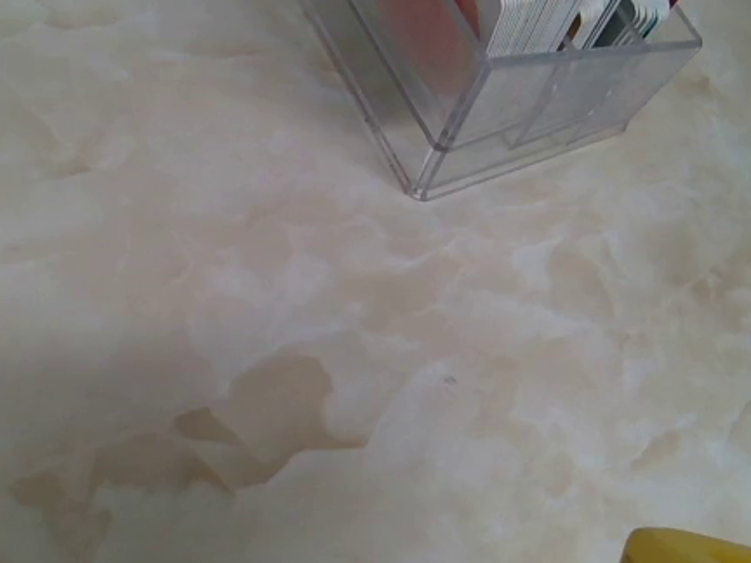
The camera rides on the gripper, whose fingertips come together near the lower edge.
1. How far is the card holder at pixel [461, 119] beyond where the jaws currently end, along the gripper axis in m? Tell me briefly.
0.09 m.
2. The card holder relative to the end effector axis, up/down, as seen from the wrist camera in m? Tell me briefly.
About 0.04 m up.
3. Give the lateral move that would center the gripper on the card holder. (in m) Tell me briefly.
About 0.04 m to the right, I think.
